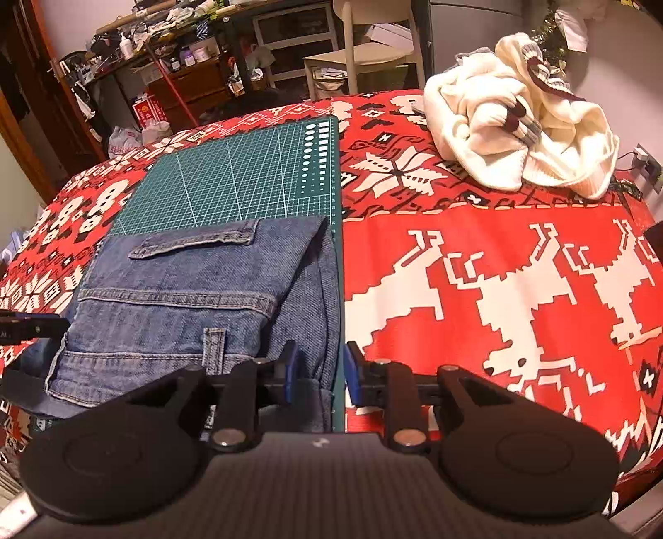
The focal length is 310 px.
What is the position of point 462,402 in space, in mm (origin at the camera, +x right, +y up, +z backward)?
(35, -32, -65)

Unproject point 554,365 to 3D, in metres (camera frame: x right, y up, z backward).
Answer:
(0.146, -0.057, -0.144)

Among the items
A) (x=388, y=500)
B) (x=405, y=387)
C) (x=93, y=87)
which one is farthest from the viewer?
(x=93, y=87)

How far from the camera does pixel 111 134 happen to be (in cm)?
168.4

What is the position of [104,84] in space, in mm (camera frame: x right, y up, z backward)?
(-1671, 1468, -1612)

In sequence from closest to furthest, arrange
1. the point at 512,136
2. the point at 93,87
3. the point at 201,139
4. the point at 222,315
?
the point at 222,315, the point at 512,136, the point at 201,139, the point at 93,87

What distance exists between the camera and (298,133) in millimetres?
385

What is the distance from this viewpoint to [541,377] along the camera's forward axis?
14.1 centimetres

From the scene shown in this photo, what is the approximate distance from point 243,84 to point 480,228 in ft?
5.084

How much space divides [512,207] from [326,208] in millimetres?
171

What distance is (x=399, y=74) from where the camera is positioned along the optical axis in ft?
4.070

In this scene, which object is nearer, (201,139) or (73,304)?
(73,304)

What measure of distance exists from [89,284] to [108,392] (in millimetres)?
121

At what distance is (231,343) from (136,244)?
0.158m

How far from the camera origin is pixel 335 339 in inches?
7.32

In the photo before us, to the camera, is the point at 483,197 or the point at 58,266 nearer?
the point at 483,197

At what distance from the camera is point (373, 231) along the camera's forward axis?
242mm

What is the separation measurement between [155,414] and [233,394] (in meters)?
0.022

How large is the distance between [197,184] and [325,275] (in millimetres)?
237

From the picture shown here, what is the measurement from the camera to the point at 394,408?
0.067 metres

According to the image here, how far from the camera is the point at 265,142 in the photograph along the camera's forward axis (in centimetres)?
38.5

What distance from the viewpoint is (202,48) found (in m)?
1.315

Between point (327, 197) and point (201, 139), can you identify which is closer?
point (327, 197)
